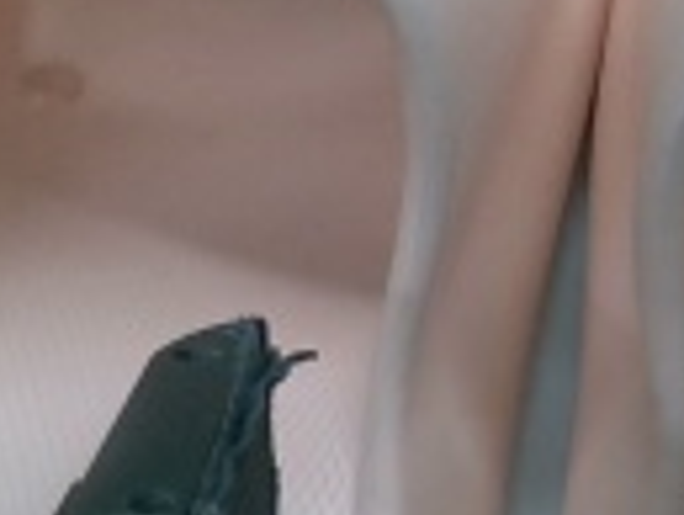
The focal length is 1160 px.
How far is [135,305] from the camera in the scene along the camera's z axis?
0.179m

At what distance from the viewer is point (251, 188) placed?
0.612 feet

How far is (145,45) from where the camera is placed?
0.634ft

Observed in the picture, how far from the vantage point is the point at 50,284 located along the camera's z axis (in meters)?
0.182

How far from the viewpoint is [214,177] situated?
0.617 ft

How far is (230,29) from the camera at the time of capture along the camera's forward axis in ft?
0.630

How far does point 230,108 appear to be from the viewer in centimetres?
19.1

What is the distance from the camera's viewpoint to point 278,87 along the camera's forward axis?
19.0 cm

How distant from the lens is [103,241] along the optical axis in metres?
0.186
